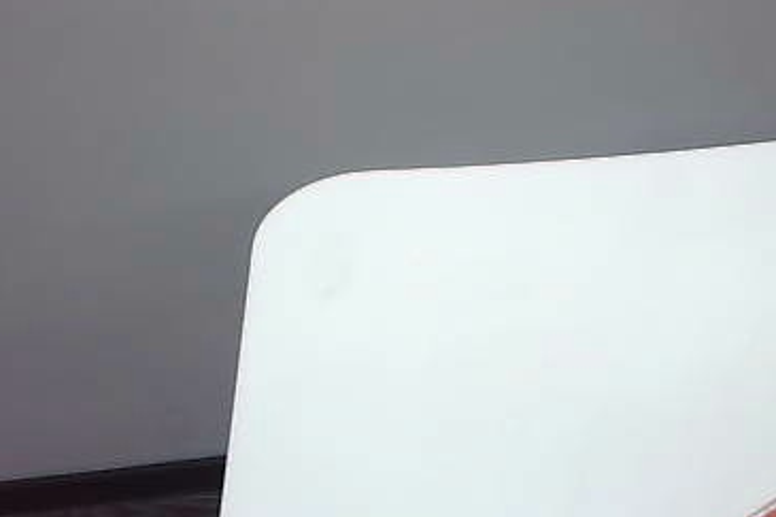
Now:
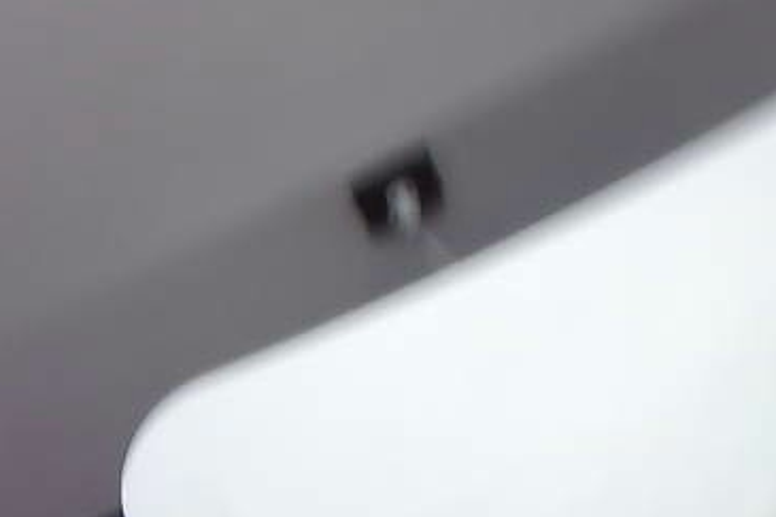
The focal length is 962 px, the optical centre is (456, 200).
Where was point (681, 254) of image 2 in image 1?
out of view
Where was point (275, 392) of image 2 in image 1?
[428, 204]
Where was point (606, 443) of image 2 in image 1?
[754, 326]
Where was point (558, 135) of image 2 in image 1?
hidden
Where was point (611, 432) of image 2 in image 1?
[762, 319]
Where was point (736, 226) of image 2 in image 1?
out of view
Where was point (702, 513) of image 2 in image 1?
out of view
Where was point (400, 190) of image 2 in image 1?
hidden
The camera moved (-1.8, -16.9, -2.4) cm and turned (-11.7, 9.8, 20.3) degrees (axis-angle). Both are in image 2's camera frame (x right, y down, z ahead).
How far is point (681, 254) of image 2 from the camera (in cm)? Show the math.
Same point in image 1: out of view, so can't triangulate
Depth ≈ 47.9 cm
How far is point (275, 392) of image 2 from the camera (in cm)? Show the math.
Same point in image 1: (428, 204)
Lens distortion: small
Corrected for the turn = (428, 204) rotated by (11.7, -9.8, -20.3) degrees = (229, 47)
Disparity in y = 47 − 392 = -345 px
Pixels from centre = 47 − 200 = -153 px
Depth = (focal length × move down − pixels from centre × move ahead) ÷ disparity = (962 × (-16.9) − (-153) × (-2.4)) ÷ (-345) = (-16257.8 − 367.2) ÷ (-345) = -16625 ÷ (-345) = 48.2 cm
